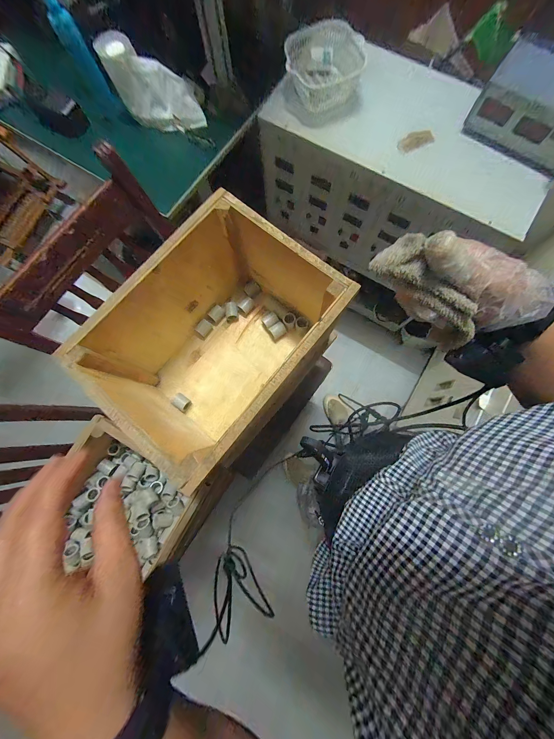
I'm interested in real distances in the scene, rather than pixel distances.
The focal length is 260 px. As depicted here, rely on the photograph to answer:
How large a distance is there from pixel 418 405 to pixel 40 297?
1.192 metres

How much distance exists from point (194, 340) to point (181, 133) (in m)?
0.552

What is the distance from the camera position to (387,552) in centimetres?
21.8

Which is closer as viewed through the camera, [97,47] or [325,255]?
[97,47]

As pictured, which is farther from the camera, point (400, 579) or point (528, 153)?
point (528, 153)

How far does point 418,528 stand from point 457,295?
194 mm

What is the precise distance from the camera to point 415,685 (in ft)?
0.519

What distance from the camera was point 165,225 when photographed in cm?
59.7

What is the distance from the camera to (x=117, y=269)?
58.8cm

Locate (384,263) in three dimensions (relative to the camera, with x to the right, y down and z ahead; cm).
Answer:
(8.6, -8.5, 20.8)

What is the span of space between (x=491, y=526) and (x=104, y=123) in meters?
1.132

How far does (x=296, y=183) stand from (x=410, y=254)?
2.550ft

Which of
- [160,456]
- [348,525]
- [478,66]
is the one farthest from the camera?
[478,66]

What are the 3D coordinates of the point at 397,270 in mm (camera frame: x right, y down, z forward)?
(97, -80, 207)

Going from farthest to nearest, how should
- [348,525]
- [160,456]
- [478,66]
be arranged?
[478,66] > [160,456] > [348,525]

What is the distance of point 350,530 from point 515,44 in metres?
1.056

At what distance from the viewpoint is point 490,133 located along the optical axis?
601mm

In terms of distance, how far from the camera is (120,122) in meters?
0.694

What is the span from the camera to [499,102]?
56.1 centimetres

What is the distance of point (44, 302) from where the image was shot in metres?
0.519

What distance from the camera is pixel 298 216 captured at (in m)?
0.917

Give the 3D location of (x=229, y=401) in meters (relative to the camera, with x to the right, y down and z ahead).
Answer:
(-0.116, 0.079, 0.630)

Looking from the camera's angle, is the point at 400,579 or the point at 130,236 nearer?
the point at 400,579
